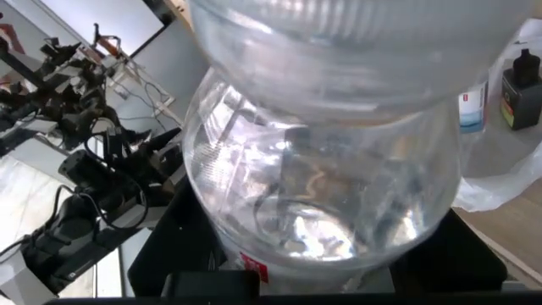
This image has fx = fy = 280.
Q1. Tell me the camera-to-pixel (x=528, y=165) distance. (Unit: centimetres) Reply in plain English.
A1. The estimated depth of pixel (x=528, y=165) from the camera is 38.0 cm.

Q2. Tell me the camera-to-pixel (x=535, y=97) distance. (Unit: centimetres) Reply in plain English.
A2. The estimated depth of pixel (x=535, y=97) from the camera is 42.1 cm.

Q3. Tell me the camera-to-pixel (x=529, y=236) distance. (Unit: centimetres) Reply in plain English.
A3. The estimated depth of pixel (x=529, y=236) from the camera is 39.8 cm.

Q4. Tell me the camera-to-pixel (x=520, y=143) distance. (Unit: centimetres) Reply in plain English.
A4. The estimated depth of pixel (x=520, y=143) from the camera is 46.1 cm.

